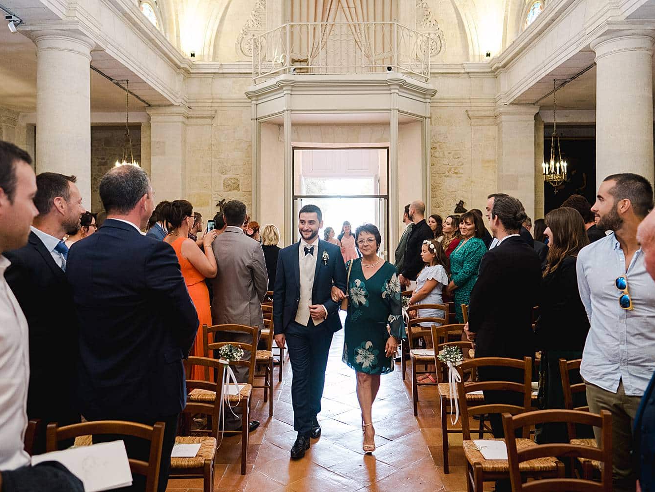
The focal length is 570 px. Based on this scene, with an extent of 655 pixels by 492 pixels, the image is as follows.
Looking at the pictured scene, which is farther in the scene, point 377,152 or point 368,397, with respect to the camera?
point 377,152

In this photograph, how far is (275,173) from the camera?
11.7 meters

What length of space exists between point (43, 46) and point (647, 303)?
7.12 meters

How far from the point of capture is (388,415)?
200 inches

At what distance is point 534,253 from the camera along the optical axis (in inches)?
143

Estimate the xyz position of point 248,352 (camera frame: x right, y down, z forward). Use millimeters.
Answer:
(-679, 912, 4871)

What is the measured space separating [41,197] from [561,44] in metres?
8.22

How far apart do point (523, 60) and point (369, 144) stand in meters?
3.32

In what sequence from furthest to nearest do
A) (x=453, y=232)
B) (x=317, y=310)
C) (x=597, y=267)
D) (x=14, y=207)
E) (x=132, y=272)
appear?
(x=453, y=232) → (x=317, y=310) → (x=597, y=267) → (x=132, y=272) → (x=14, y=207)

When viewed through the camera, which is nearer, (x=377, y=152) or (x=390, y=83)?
(x=390, y=83)

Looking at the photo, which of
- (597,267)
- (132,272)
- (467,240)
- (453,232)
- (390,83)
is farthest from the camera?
(390,83)

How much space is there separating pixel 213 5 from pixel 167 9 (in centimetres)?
101

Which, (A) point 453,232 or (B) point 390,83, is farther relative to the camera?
(B) point 390,83

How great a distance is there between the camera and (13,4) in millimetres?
6288

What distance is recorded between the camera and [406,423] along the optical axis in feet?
15.9

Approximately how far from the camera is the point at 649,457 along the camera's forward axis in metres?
1.52

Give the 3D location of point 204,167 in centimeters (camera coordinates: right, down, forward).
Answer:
(-259, -165, 1198)

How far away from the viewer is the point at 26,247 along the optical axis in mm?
2194

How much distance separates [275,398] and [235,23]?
9.20 m

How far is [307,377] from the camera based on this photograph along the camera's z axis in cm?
418

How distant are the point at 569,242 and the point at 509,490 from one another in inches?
59.9

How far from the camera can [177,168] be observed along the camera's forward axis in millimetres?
11579

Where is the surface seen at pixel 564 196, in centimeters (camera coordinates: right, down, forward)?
(597, -124, 1439)
